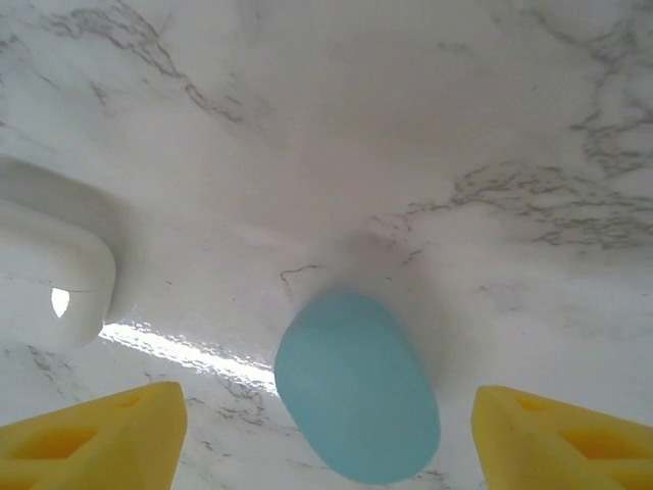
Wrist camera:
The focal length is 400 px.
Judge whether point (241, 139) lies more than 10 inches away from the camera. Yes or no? No.
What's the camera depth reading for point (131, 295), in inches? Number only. 5.7
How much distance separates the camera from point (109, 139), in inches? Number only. 5.1
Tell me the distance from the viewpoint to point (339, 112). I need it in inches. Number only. 4.7
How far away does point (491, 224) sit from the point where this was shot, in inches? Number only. 4.8
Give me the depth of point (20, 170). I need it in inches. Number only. 5.4
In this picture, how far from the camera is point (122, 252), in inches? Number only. 5.5
